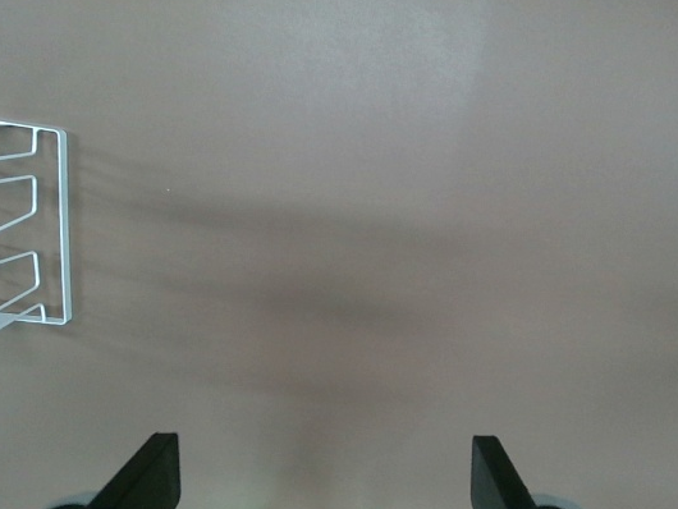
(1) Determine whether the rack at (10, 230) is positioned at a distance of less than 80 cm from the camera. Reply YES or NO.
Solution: YES
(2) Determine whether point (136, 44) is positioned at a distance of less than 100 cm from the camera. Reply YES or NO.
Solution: YES
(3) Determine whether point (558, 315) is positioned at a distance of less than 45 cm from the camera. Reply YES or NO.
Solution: NO
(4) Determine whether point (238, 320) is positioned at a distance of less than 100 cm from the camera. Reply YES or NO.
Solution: YES
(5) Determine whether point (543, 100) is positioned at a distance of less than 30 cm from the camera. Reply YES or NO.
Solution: NO
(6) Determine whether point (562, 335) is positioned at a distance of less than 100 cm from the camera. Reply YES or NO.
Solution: YES
